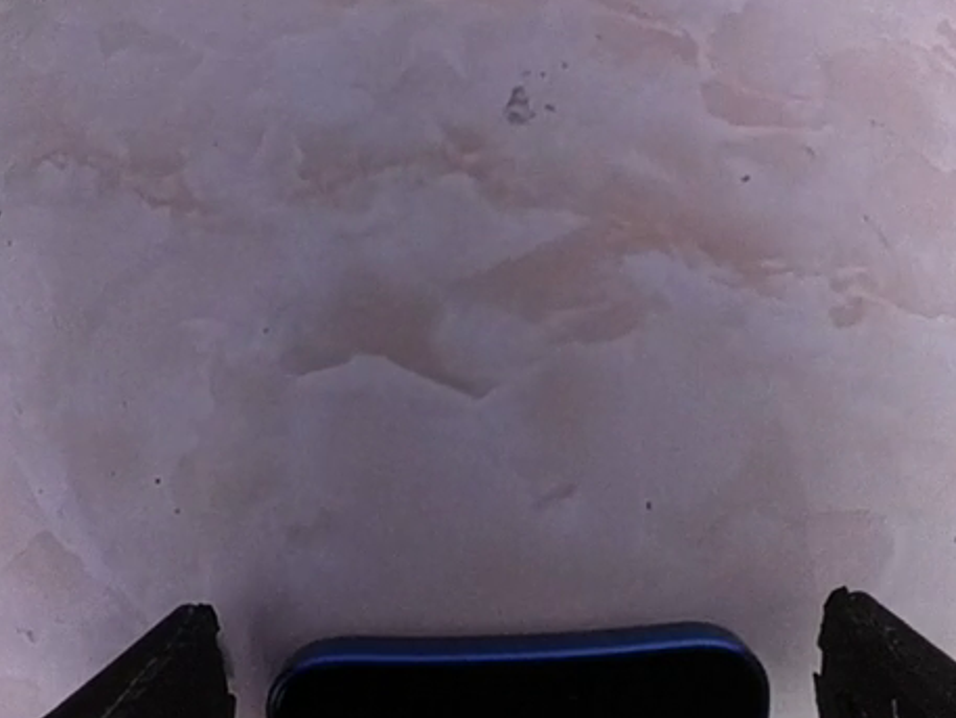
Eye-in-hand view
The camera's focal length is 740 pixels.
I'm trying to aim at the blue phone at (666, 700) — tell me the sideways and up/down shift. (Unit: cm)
Right: 2 centimetres / down: 0 centimetres
